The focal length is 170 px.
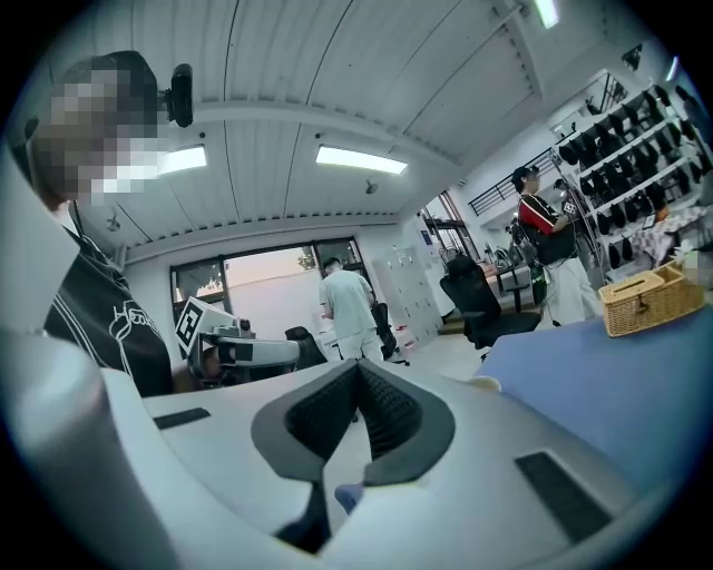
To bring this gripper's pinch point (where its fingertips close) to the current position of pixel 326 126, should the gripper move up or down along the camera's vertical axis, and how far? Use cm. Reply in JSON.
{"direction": "up", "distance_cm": 170.1}

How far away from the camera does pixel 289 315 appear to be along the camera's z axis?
276.0 cm

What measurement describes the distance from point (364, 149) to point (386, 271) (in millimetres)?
2009

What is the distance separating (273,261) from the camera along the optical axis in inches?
114.24

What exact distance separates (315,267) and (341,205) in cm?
130.6

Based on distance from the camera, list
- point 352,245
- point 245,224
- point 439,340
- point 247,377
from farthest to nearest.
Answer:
1. point 352,245
2. point 439,340
3. point 245,224
4. point 247,377

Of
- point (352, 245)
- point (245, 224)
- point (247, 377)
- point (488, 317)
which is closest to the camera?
point (247, 377)

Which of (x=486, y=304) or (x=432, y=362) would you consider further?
(x=432, y=362)

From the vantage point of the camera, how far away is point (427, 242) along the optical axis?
4508 mm

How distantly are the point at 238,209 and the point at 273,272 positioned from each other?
121.0cm

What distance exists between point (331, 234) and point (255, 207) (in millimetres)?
1571

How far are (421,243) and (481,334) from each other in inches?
143.31

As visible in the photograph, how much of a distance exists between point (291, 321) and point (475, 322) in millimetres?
2664

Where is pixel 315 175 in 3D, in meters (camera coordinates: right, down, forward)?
(-0.605, -1.451, 2.076)

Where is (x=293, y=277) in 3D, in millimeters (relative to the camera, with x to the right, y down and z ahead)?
(-1221, -36, 2993)

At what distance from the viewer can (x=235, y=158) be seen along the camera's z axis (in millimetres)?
1328

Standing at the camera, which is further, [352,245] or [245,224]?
[352,245]

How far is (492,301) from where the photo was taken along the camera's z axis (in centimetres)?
138.4

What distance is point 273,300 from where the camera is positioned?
107.00 inches

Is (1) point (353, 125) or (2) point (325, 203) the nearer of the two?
(1) point (353, 125)

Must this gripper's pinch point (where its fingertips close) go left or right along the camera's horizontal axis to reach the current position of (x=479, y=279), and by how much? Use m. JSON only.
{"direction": "right", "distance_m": 1.215}

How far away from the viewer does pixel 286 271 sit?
2.97 m

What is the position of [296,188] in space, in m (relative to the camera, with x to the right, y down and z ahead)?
(-0.910, -1.328, 2.191)

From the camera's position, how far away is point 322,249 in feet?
11.15

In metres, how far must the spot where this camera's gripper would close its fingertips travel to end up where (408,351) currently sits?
2.92

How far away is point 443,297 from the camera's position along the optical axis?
347.5cm

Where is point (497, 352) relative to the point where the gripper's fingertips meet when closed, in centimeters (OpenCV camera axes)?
(48.1, 19.7, 34.8)
